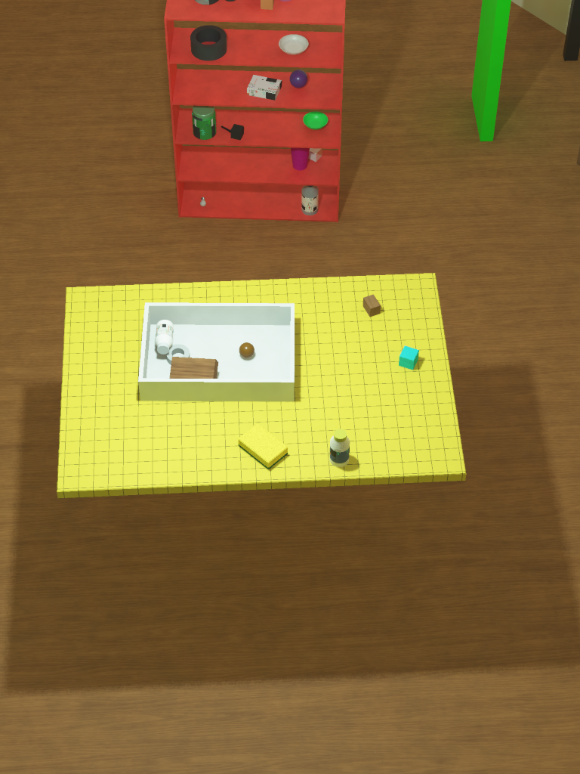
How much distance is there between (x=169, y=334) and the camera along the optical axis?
13.309ft

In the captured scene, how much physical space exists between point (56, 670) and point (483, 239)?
2.030 metres

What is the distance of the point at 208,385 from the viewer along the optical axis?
155.14 inches

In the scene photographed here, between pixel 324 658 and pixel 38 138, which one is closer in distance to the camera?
pixel 324 658

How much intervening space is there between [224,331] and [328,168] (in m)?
1.303

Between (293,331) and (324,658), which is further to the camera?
(324,658)

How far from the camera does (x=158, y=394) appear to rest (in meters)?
3.969

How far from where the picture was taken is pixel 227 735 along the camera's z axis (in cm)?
415.6

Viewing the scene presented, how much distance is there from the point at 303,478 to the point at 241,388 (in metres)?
0.285

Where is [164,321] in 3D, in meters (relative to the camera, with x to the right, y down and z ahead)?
(-0.318, -0.165, 4.081)

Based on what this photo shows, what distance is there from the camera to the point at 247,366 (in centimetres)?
405.7

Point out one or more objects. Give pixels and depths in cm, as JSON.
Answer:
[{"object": "ball", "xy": [246, 350], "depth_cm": 404.5}, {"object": "bottle", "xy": [339, 448], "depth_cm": 380.6}]

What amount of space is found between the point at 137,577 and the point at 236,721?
52.3 cm

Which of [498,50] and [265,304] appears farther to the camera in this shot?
[498,50]

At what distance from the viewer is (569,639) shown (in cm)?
433.7

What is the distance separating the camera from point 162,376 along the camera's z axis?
4035mm

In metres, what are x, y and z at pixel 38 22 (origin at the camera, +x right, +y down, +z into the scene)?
(-0.938, -1.357, 6.012)

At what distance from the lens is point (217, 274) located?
17.031 feet
